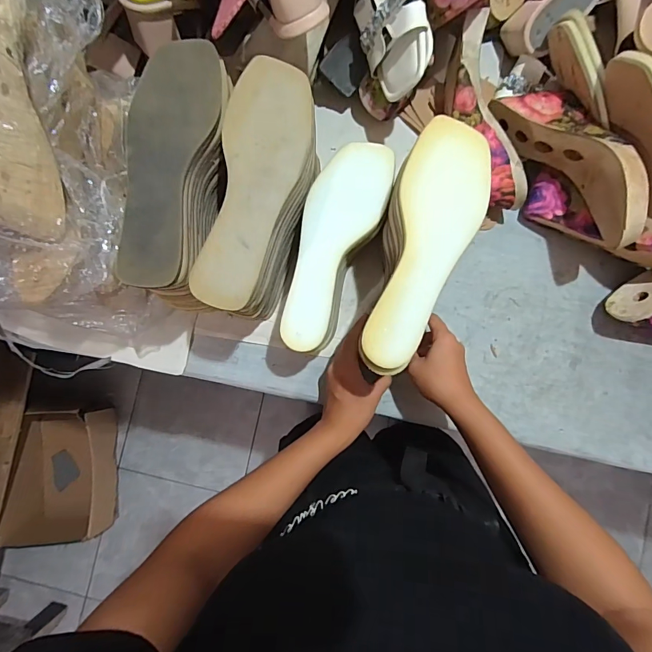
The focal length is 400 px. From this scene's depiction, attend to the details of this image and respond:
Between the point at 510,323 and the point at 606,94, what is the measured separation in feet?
0.897

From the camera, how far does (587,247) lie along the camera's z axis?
1.764 feet

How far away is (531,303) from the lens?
0.533 metres

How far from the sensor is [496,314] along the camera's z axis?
53.4cm

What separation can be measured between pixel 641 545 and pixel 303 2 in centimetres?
158.8

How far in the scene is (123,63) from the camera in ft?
1.764

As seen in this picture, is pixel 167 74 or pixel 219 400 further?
pixel 219 400

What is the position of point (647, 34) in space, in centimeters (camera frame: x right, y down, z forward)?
(31.3, -28.4, 39.4)

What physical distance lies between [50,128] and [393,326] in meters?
0.352

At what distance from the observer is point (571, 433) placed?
0.510 metres

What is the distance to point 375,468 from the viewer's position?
1.471 feet

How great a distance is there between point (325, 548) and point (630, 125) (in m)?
0.535

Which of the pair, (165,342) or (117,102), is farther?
(165,342)

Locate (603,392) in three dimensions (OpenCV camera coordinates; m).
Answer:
(0.356, 0.085, 0.519)

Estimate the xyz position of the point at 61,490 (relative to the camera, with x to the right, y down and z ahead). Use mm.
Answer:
(-860, 535, 1303)

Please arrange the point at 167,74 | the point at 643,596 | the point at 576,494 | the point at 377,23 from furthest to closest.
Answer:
the point at 576,494 → the point at 377,23 → the point at 167,74 → the point at 643,596

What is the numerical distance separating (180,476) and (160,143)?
1160 millimetres

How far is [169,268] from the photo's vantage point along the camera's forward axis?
36.4cm

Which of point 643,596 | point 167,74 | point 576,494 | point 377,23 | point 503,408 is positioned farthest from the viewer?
point 576,494

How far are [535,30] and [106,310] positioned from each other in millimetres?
645

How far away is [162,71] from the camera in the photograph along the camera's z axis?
38.3cm

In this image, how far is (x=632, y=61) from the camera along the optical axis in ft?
1.310

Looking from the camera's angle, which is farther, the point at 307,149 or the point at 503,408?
the point at 503,408
